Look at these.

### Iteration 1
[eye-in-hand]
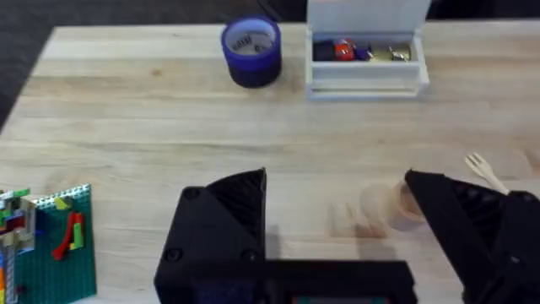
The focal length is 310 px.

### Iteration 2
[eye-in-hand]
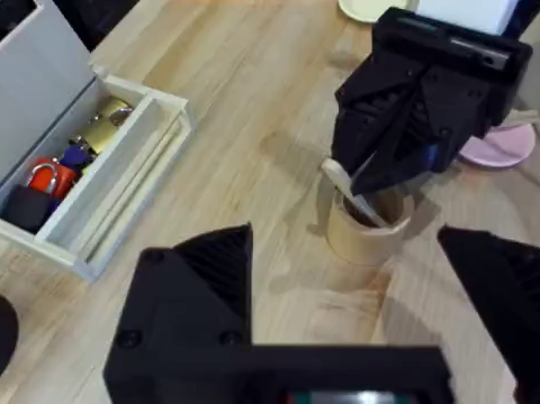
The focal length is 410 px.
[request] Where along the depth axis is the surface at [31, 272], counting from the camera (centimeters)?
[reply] Looks like 35.0 cm.
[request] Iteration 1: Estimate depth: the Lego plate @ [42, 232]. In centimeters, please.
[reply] Roughly 43.5 cm from the viewpoint.
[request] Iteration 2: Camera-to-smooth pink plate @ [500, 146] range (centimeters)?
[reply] Approximately 38.8 cm.
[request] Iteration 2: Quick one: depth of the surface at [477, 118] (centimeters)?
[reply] Estimated at 27.1 cm.
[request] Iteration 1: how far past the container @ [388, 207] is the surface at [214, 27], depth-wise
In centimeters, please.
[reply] The surface at [214, 27] is farther by 21.3 cm.
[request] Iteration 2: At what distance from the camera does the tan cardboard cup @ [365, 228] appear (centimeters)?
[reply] Looks like 29.5 cm.
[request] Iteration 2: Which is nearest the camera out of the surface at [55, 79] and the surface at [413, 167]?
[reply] The surface at [413, 167] is closer.
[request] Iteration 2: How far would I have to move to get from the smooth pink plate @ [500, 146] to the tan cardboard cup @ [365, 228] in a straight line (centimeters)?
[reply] Approximately 18.6 cm.
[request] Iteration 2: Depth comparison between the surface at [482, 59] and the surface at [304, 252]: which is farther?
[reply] The surface at [304, 252] is more distant.
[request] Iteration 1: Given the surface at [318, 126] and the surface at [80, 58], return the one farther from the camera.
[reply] the surface at [80, 58]
